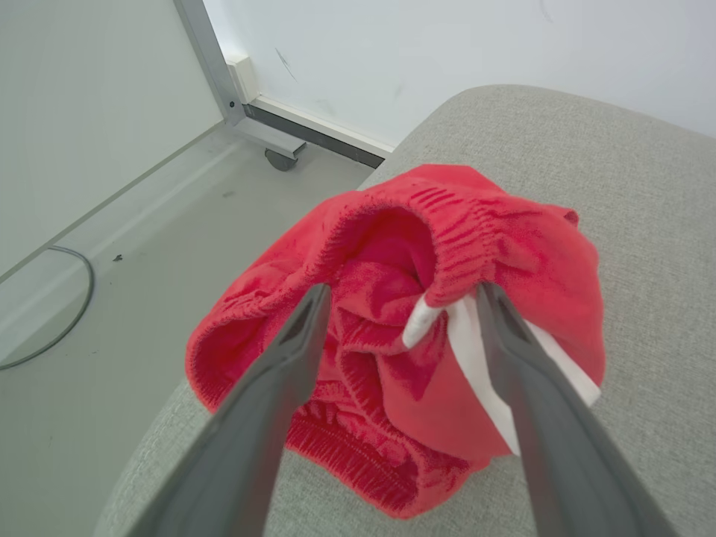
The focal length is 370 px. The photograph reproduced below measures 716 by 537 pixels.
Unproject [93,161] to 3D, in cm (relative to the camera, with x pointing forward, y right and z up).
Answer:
(65.0, -44.4, 18.0)

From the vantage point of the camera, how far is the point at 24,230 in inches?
24.05

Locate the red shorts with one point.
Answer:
[519,245]

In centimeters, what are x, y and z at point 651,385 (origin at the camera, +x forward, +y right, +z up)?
(16.9, 15.4, -6.1)

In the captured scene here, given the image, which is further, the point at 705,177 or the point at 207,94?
the point at 207,94

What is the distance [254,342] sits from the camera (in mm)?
160

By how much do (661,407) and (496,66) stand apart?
48.3 centimetres

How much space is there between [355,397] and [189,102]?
30.90 inches

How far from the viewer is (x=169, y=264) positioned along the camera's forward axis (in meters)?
0.746

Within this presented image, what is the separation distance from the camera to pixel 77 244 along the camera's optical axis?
0.737m

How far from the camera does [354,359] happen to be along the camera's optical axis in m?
0.135

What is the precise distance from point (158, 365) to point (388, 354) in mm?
588

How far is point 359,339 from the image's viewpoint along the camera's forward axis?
0.422 feet

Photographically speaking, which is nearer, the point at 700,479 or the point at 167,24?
the point at 700,479

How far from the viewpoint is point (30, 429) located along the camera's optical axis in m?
0.540

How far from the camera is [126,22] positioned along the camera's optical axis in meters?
0.592

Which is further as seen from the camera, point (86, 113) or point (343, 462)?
point (86, 113)

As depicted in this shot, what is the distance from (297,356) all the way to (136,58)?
2.437 ft
